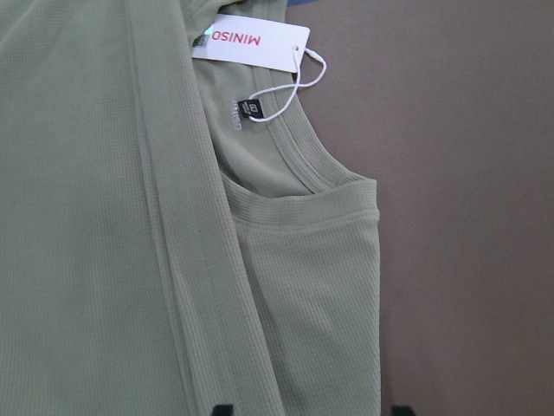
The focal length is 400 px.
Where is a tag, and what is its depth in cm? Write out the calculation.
Location: (258, 42)
Edge pixels: (203, 34), (304, 49)
Size in the image = √((304 − 203)² + (49 − 34)²) = 102 px
Real size ≈ 7.4 cm
Depth = focal length × real size ÷ size in the image = 400 × 7.4 ÷ 102 = 29.0 cm
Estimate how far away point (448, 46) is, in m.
0.28
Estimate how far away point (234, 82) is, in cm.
27.8
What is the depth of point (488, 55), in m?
0.28
